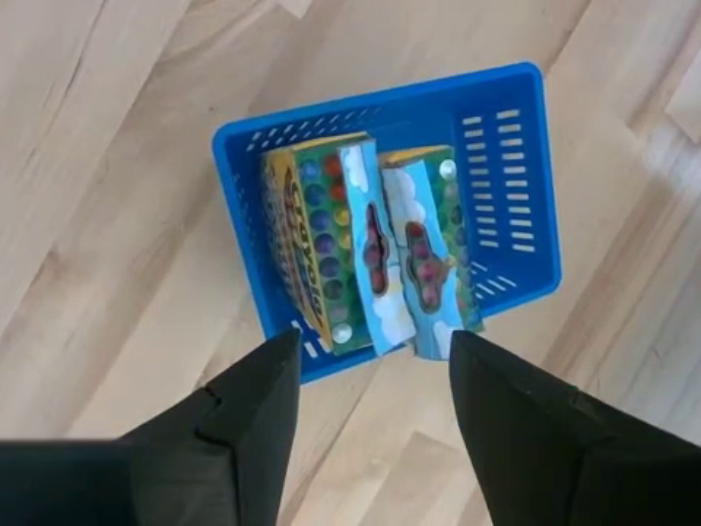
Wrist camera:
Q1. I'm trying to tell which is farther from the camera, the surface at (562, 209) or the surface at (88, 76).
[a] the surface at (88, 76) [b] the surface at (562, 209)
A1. [b] the surface at (562, 209)

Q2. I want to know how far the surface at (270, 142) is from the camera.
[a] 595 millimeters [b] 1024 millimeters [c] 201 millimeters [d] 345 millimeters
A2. [c] 201 millimeters

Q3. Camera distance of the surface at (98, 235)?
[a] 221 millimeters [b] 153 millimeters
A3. [a] 221 millimeters

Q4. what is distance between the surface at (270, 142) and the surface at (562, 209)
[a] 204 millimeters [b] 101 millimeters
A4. [a] 204 millimeters

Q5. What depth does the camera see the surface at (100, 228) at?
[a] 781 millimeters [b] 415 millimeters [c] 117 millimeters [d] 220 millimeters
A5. [d] 220 millimeters

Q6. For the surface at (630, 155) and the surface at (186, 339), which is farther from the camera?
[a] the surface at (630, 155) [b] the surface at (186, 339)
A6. [a] the surface at (630, 155)

